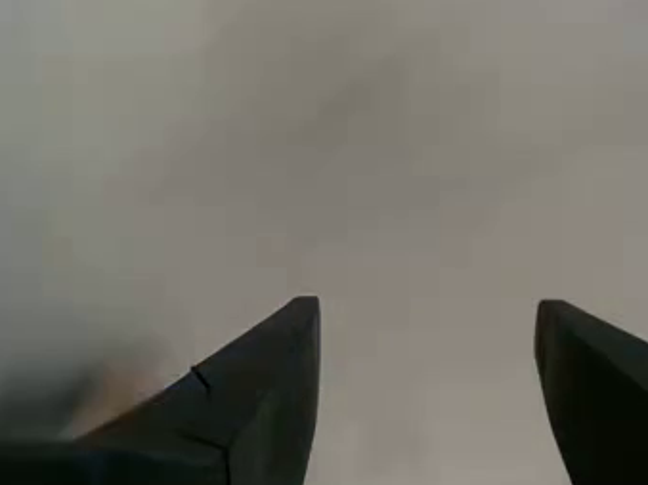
3D dist the spot at 452,123 to the spot at 536,451 (inches): 5.1
the spot at 81,468 distance from lens (inches): 1.5
the spot at 125,140 depth beyond the spot at 301,379 (inches): 3.2
measured depth of the spot at 216,371 (inches): 3.0
